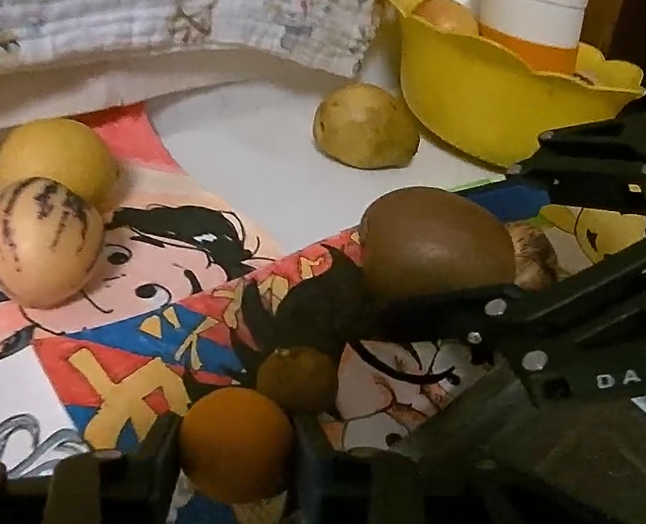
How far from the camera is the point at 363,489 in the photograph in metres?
0.102

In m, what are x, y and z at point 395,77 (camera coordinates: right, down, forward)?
(0.068, -0.164, 0.483)

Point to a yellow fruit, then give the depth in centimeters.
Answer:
(58, 163), 24.2 centimeters

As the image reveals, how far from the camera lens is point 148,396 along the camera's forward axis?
0.646 ft

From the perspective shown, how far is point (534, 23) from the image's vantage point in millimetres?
354

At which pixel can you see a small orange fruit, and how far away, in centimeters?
(235, 446), 13.5 centimeters

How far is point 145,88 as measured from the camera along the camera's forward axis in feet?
1.066

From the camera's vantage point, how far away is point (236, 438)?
0.446 feet

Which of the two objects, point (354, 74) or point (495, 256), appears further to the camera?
point (354, 74)

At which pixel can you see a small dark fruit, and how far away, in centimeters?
[295, 377], 19.8 centimeters

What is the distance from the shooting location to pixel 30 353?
0.636 ft

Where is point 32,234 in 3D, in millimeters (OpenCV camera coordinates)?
(-112, -12, 198)

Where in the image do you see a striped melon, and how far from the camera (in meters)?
(45,249), 0.200 meters

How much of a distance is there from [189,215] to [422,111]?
207mm

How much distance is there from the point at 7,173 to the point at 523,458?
26.4 cm

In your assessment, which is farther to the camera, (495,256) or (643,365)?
(495,256)

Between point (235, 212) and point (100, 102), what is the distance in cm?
10.6

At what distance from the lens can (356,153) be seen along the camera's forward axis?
35.9cm

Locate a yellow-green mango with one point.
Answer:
(364, 124)

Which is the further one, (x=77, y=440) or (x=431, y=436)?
(x=431, y=436)

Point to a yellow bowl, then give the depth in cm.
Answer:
(479, 107), 37.1 cm

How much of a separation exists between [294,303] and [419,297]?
0.073m

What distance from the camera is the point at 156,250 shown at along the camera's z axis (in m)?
0.269
